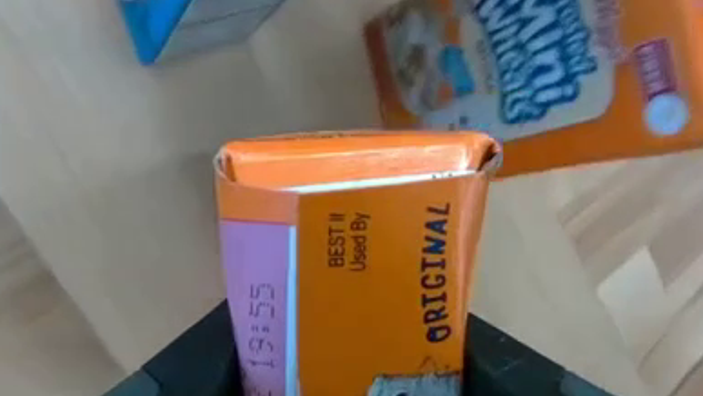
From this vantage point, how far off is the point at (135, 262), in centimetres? 19.0
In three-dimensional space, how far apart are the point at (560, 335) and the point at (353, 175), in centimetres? 24.2
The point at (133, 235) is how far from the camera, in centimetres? 19.0
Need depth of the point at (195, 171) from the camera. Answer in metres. 0.203
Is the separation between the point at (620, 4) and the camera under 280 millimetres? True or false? true
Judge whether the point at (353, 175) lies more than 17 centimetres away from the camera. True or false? false
